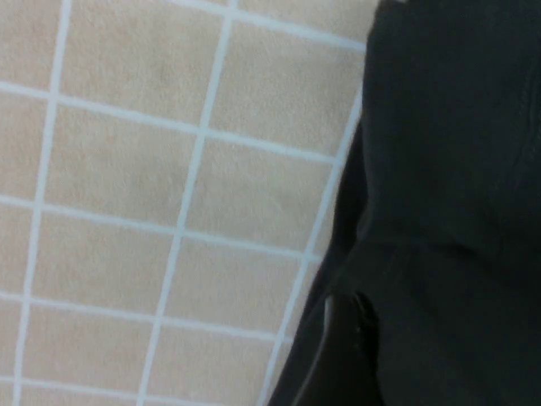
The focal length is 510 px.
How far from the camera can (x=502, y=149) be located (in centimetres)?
16.7

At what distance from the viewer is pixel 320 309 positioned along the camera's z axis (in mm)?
188

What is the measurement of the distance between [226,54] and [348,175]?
2.20 inches

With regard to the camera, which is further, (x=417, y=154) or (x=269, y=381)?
(x=269, y=381)

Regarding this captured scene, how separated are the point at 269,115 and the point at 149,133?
1.52 inches

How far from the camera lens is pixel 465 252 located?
0.18 meters

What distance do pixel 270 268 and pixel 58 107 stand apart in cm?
8.7

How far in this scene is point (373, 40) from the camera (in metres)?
0.16

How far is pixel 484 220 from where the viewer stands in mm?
174

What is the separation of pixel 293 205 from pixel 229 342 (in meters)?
0.06

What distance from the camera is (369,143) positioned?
16.8 cm

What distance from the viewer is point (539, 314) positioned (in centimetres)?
18.5

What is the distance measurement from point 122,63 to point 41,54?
0.075ft

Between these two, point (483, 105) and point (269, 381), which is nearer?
point (483, 105)

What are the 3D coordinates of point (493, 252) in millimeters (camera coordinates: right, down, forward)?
(79, 18, 180)

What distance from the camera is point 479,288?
0.609 feet

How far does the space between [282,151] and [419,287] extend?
0.239 ft

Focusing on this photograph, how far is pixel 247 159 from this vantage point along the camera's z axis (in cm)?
16.8

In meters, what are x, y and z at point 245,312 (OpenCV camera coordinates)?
(-0.009, 0.041, 0.189)

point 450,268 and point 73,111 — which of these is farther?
point 450,268

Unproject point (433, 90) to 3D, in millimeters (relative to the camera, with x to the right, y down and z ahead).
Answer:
(52, -36, 163)
